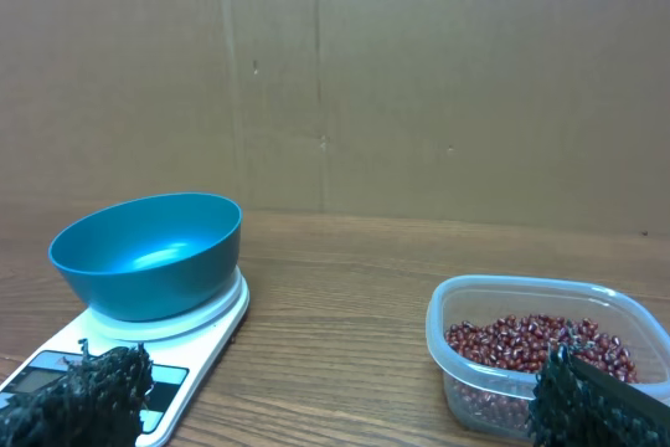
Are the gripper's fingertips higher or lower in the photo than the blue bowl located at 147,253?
Lower.

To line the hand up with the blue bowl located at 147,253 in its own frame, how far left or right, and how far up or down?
Left 223 millimetres / down 146 millimetres.

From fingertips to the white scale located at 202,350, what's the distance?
285 millimetres.

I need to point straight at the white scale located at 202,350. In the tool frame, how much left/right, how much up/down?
Left 123 millimetres / down 170 millimetres.

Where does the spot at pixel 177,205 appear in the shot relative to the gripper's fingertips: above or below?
Above.

